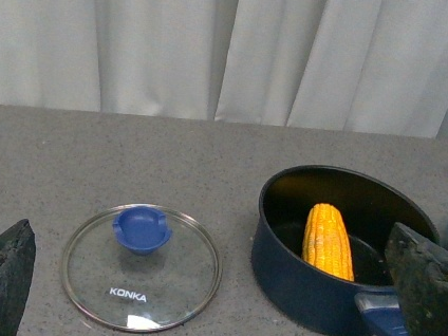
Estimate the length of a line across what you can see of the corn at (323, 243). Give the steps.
Actual size ≈ 4.6 cm
Edges: (303, 246), (348, 240)
Apparent size = √((348 - 303)² + (246 - 240)²) = 45 px
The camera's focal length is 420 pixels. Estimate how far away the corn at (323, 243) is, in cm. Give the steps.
Depth = focal length × actual size / apparent size = 420 × 4.6 / 45 = 42.9 cm
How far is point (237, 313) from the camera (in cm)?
41.2
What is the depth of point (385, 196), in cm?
45.5
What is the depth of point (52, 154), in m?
0.62
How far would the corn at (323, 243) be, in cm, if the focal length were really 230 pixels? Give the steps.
Depth = focal length × actual size / apparent size = 230 × 4.6 / 45 = 23.5 cm
